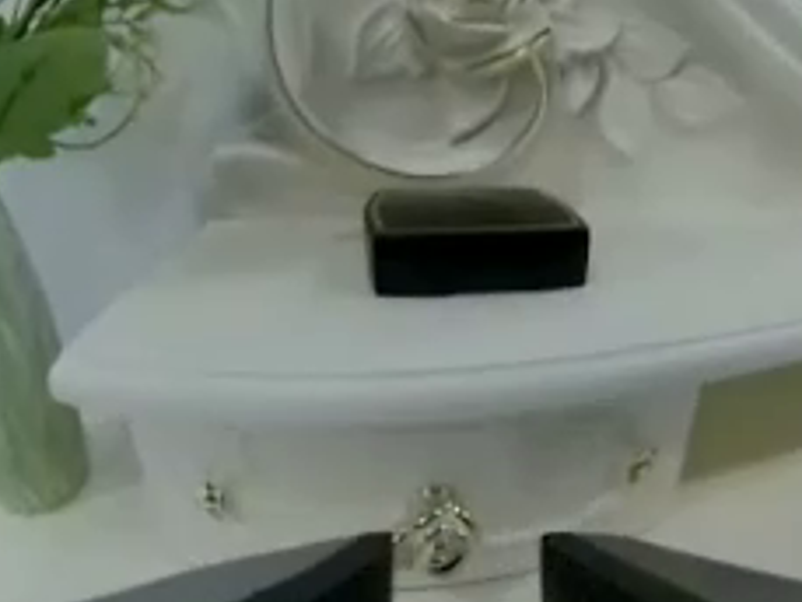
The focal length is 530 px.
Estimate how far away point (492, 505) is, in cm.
14.7
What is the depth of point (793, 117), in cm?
24.7
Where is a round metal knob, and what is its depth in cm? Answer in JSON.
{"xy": [439, 530], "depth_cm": 14.5}
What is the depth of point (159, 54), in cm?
18.2
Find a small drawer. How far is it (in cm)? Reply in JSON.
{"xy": [362, 456], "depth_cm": 13.1}
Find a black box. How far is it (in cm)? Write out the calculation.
Pixel: (474, 236)
Edge pixels: (365, 241), (590, 241)
Apparent span = 590 - 365 = 225 px
Real span ≈ 6.4 cm
Distance = focal length * real span / apparent span = 530 * 6.4 / 225 = 15.1 cm
